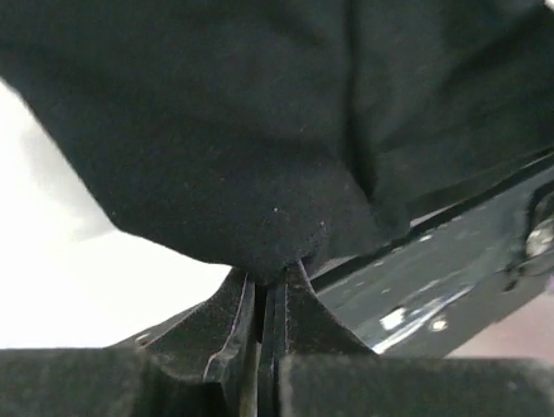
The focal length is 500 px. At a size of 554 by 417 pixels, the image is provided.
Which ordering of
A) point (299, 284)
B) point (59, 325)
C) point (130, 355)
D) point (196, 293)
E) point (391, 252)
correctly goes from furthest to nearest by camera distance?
1. point (391, 252)
2. point (196, 293)
3. point (59, 325)
4. point (299, 284)
5. point (130, 355)

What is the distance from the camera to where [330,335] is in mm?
84

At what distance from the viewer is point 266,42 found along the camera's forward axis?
0.557 ft

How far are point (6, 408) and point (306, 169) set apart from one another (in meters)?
0.164

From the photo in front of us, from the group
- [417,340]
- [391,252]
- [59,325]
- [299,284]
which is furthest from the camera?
[417,340]

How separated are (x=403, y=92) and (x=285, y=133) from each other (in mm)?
60

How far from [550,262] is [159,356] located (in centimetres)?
37.8

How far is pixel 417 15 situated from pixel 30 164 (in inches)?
6.09

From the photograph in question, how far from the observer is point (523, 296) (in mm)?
386

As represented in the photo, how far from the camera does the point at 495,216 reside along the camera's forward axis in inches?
12.16

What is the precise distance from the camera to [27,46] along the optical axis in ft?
0.431

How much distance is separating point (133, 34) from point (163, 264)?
82mm

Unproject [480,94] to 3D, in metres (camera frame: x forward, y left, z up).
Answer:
(0.219, -0.092, 0.051)

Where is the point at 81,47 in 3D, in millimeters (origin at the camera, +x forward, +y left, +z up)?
(139, 55, 45)

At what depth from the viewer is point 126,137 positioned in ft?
0.504

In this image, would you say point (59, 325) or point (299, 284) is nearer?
point (299, 284)

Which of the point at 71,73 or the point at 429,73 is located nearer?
the point at 71,73

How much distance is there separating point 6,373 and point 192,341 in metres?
0.050

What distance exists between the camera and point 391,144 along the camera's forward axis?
0.221m

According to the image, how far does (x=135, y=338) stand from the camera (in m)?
0.194

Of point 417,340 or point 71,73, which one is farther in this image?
point 417,340

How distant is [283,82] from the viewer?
18.0 centimetres

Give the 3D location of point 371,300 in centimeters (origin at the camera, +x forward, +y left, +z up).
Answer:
(27.5, -5.3, -5.1)
